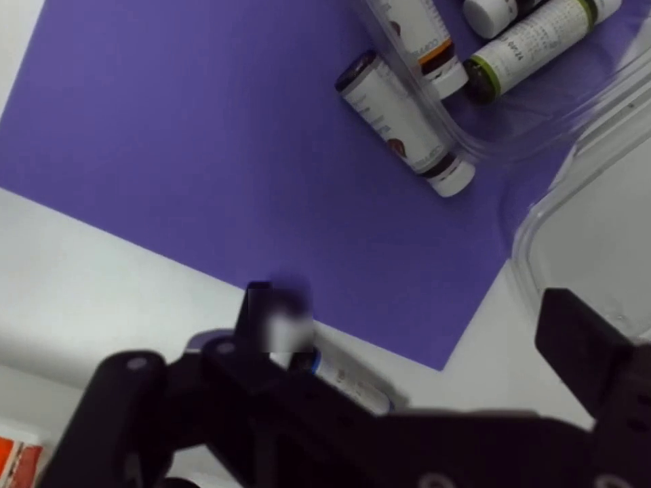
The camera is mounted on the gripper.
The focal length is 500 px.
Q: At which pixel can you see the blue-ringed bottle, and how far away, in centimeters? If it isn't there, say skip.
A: (352, 380), 26.9 centimeters
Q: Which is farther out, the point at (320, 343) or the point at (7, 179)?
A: the point at (320, 343)
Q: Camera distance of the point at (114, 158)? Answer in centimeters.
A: 23.1 centimeters
